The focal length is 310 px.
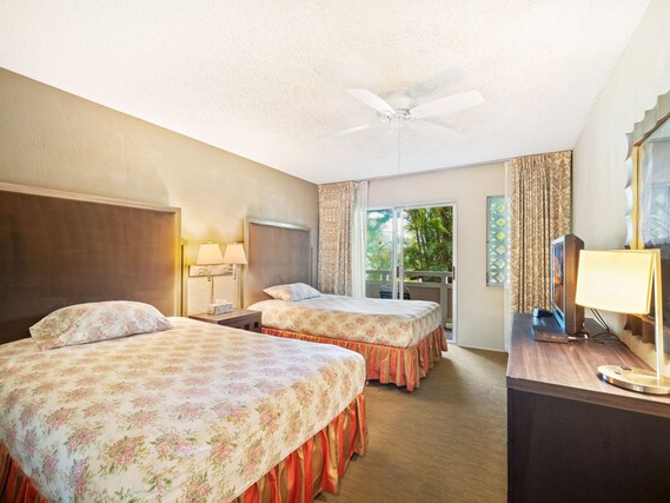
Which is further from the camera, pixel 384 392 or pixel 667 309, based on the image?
pixel 384 392

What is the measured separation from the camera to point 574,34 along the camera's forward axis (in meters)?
1.75

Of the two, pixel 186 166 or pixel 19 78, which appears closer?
pixel 19 78

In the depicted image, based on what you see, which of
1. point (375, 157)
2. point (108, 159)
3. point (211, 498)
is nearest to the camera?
point (211, 498)

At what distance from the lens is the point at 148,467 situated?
1005mm

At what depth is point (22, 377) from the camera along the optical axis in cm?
164

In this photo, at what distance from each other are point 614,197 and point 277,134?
2971mm

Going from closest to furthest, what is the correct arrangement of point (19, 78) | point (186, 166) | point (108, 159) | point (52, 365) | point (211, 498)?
point (211, 498), point (52, 365), point (19, 78), point (108, 159), point (186, 166)

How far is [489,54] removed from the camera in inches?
76.8

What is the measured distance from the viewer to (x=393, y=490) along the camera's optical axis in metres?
1.76

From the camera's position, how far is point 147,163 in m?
3.16

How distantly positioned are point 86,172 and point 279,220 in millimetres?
2429

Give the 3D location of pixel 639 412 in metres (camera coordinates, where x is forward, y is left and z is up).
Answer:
(1.00, -1.02, -0.54)

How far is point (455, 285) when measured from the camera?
15.2 ft

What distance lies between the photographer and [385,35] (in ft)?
5.99

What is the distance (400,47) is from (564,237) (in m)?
1.54

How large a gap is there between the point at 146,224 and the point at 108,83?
119 centimetres

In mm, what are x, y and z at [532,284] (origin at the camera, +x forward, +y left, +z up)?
(3893, -2537, -419)

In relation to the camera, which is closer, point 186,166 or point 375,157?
point 186,166

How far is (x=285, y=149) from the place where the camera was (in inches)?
152

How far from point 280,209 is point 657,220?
422 cm

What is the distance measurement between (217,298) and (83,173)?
1750 mm

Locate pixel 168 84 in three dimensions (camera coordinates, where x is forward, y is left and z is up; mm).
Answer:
(2458, 1250, 1270)
